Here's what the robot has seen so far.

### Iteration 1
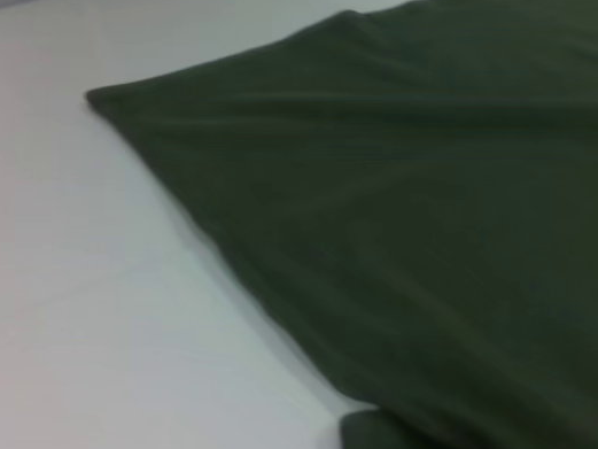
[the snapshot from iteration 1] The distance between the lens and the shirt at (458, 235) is 13.7 inches.

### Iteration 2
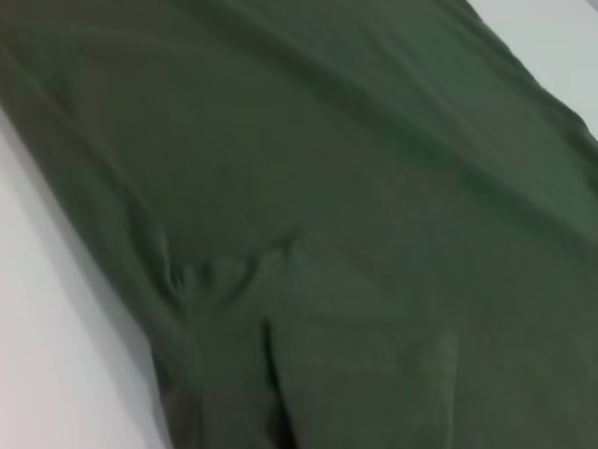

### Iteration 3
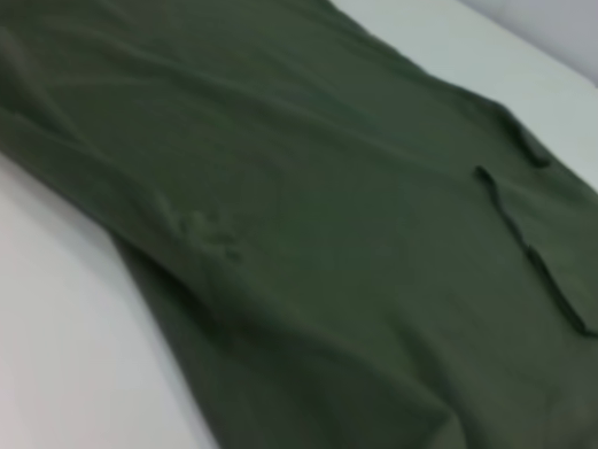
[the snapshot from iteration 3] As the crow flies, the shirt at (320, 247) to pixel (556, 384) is 5.7 inches.
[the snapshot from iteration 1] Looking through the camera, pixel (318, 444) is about 10.0 inches away.
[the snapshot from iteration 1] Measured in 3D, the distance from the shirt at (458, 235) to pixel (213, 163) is 6.6 inches.
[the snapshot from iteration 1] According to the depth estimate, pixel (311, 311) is 12.4 inches from the camera.
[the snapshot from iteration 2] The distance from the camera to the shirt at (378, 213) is 15.2 inches.
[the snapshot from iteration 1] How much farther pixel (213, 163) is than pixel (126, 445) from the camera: 7.0 inches.
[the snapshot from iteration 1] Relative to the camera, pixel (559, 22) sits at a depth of 22.4 inches.
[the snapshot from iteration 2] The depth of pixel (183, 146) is 13.6 inches.
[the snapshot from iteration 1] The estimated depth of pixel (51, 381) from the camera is 11.7 inches.
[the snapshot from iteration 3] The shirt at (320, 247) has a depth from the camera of 15.7 inches.
